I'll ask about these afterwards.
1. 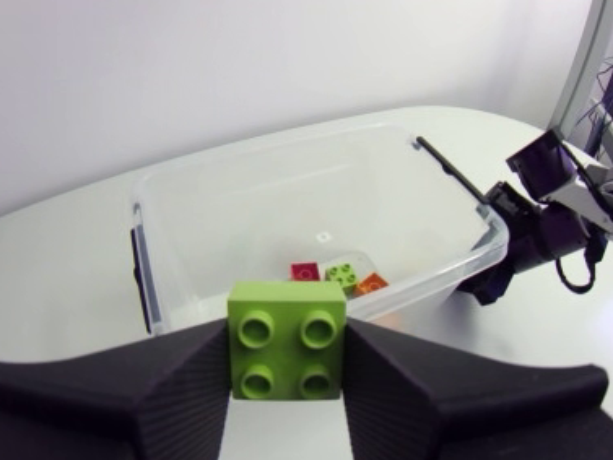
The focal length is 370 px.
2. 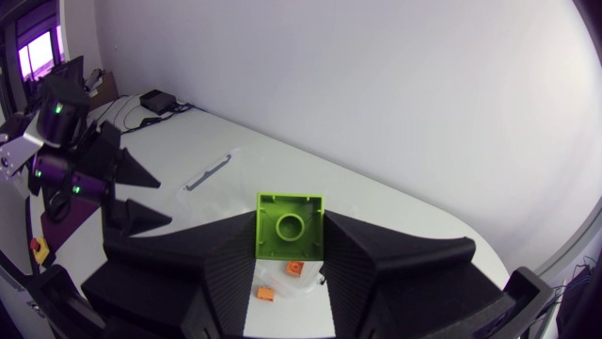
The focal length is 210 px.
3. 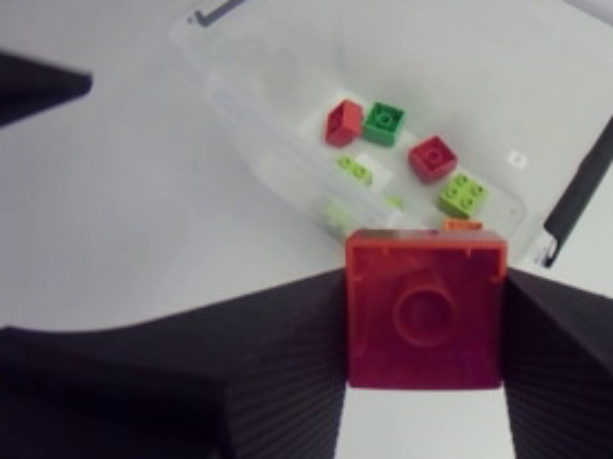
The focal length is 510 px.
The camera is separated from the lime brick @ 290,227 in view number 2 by 10 centimeters.
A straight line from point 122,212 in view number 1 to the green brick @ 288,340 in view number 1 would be 50 centimeters long.
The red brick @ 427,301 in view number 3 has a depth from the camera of 10 centimeters.
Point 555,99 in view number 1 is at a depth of 114 centimeters.
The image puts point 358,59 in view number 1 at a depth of 66 centimeters.
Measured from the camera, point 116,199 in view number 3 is 48 centimeters away.
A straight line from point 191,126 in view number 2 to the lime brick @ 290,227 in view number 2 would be 84 centimeters long.
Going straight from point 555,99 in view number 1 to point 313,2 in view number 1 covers 115 centimeters.
